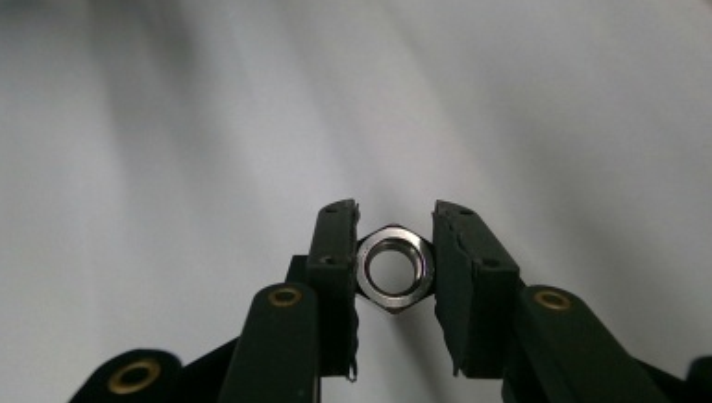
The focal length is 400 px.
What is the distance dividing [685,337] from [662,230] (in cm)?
3.2

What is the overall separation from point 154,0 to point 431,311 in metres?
0.193

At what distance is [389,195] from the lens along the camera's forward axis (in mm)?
143

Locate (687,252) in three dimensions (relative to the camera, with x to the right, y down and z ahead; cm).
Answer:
(10.3, 1.6, 12.4)

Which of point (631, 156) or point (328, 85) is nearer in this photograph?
point (631, 156)

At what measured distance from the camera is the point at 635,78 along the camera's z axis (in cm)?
14.8

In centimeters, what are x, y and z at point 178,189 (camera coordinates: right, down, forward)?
(-6.9, -0.5, 15.5)

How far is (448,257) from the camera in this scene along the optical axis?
8.4 cm

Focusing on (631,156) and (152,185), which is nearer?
(631,156)

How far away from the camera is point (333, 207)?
0.334 ft

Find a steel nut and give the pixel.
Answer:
(392, 267)

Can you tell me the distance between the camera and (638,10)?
159mm

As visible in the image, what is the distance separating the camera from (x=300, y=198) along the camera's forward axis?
147 mm

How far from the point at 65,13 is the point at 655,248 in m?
0.271

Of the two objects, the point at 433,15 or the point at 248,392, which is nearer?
the point at 248,392

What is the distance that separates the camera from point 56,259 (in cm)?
15.0

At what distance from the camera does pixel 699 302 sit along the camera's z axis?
0.388ft
